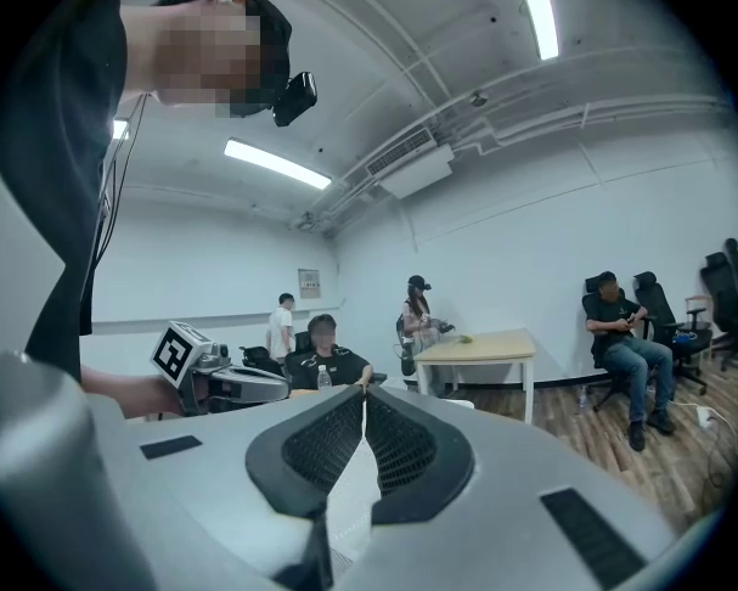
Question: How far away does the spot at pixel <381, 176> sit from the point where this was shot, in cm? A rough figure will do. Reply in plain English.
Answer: The camera is separated from the spot at pixel <381, 176> by 208 cm.

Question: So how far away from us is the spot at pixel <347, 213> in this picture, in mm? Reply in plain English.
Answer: The distance between the lens and the spot at pixel <347, 213> is 3345 mm.

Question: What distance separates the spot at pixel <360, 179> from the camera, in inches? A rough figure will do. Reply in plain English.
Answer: The spot at pixel <360, 179> lies at roughly 101 in from the camera.

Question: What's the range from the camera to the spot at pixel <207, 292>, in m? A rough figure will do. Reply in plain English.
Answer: The camera sees the spot at pixel <207, 292> at a depth of 2.01 m.

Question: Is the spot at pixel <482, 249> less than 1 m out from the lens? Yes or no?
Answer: no

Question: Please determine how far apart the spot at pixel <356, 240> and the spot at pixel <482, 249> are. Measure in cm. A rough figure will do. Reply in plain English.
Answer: The spot at pixel <482, 249> lies at a distance from the spot at pixel <356, 240> of about 212 cm.

